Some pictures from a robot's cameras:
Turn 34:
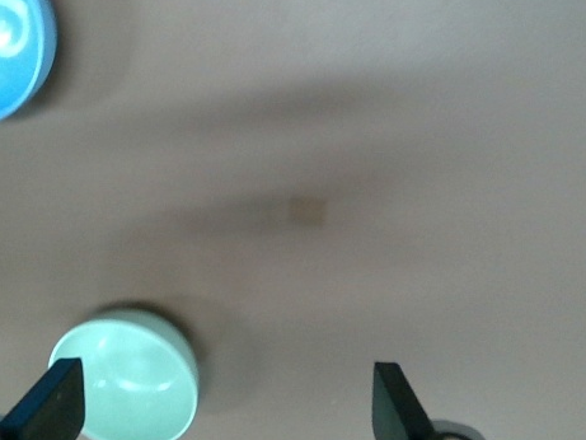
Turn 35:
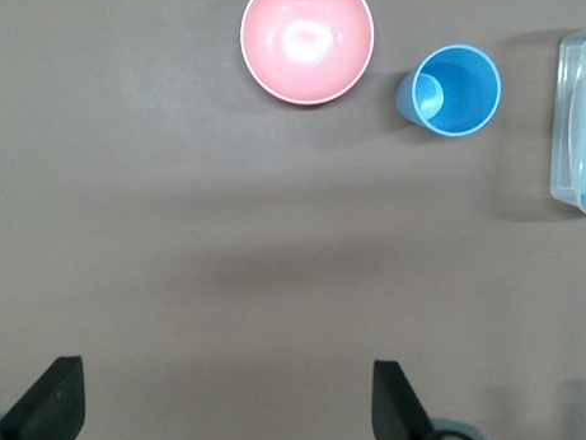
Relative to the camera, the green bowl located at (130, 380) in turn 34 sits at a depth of 45.9cm.
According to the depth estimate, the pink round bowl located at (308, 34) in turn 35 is 52.4cm from the camera.
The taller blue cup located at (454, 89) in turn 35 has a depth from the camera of 53.0cm.
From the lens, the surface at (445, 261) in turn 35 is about 59.7cm away.
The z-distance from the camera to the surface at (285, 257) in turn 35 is 58.2cm.
